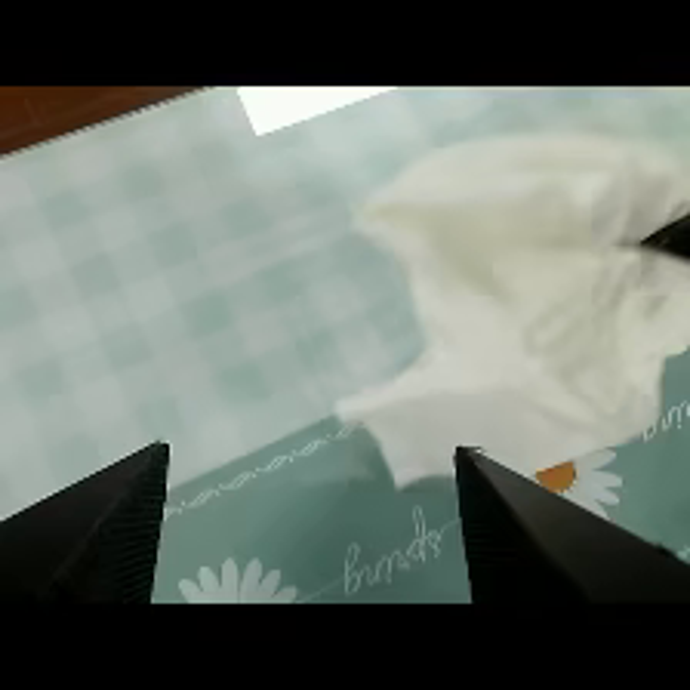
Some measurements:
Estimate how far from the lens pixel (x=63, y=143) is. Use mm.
Depth: 721 mm.

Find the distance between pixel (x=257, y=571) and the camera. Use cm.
Looks like 60.8 cm.

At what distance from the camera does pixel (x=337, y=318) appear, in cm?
Estimated at 68.9 cm.

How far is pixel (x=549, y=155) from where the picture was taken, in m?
I'd estimate 0.771 m.

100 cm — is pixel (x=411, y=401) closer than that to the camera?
yes

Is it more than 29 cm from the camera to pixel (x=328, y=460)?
yes

